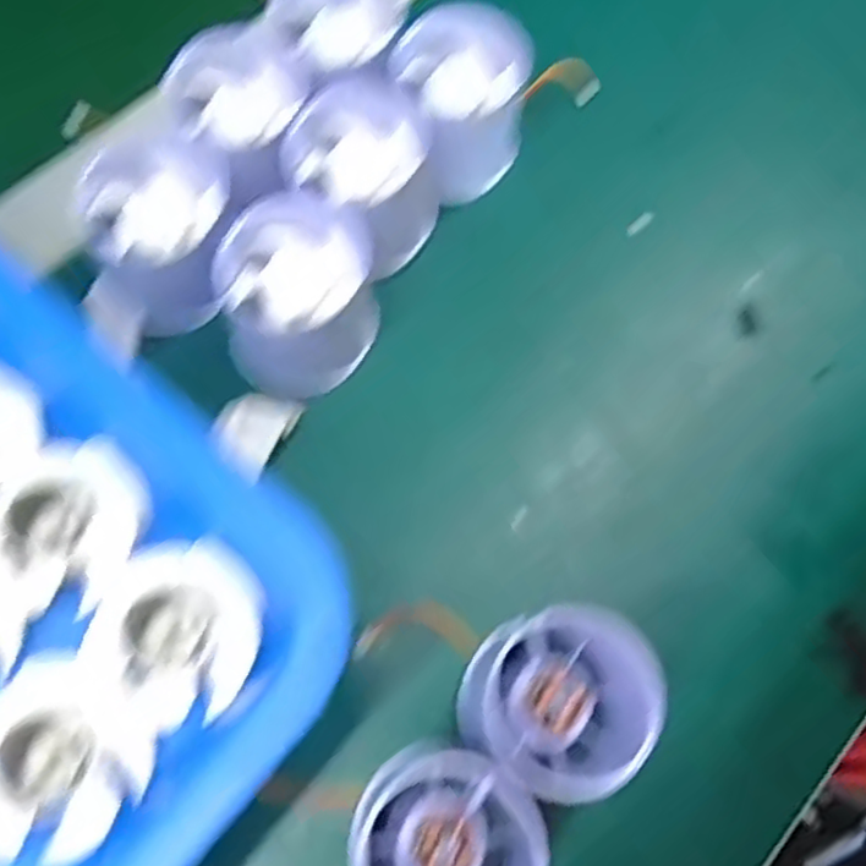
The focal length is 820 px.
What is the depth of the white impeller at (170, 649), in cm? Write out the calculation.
Edge pixels: (122, 692), (249, 568)
Physical size ≈ 4.7 cm
Size in the image = √((249 - 122)² + (692 - 568)²) = 177 px
Depth = focal length · physical size / size in the image = 820 · 4.7 / 177 = 21.8 cm
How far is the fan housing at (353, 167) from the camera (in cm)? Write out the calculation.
Edge pixels: (313, 96), (432, 233)
Physical size ≈ 7.3 cm
Size in the image = √((432 - 313)² + (233 - 96)²) = 181 px
Depth = focal length · physical size / size in the image = 820 · 7.3 / 181 = 33.1 cm
